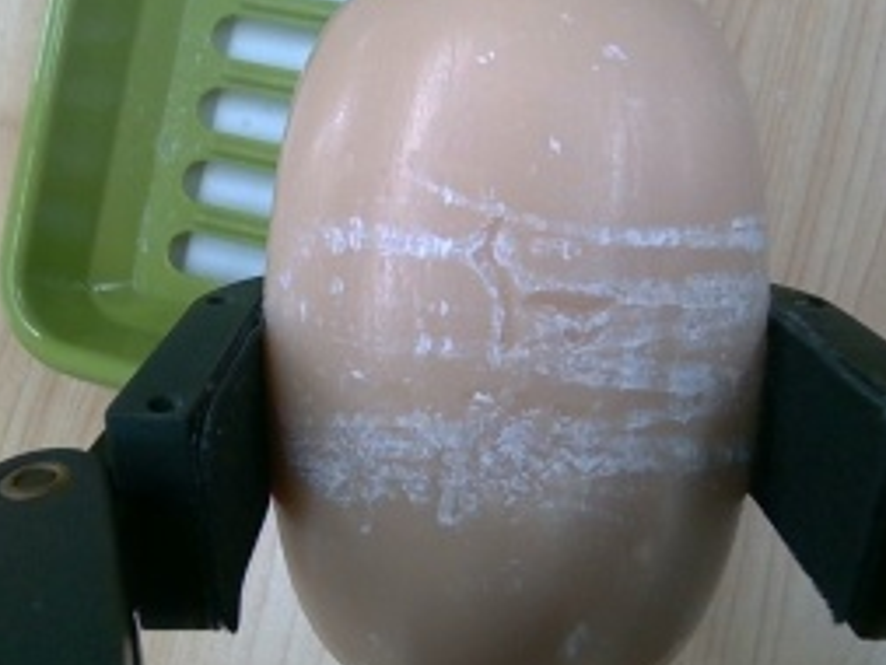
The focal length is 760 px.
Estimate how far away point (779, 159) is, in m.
0.169
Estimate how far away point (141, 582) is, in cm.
7.1
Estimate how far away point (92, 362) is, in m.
0.160
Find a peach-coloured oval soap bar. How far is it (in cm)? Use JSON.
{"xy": [516, 278], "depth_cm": 6.9}
